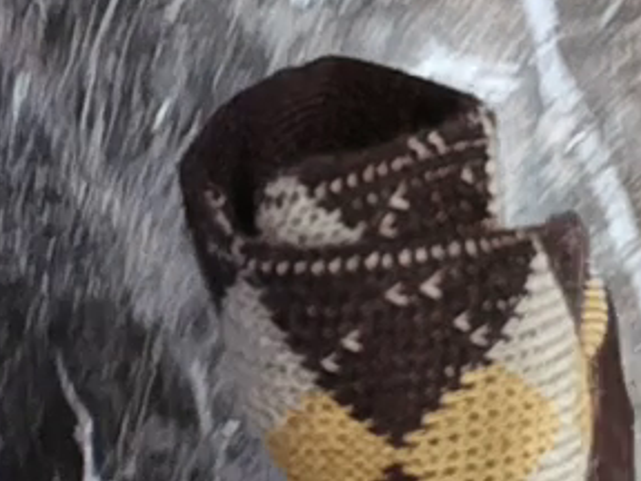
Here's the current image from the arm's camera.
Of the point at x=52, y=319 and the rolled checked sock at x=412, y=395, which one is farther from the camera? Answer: point at x=52, y=319
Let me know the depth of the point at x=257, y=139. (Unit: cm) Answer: 8.7
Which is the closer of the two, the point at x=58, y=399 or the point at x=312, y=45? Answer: point at x=58, y=399
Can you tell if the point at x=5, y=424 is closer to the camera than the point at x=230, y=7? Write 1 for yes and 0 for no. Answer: 1
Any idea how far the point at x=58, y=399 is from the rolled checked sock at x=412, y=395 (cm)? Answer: 14.5
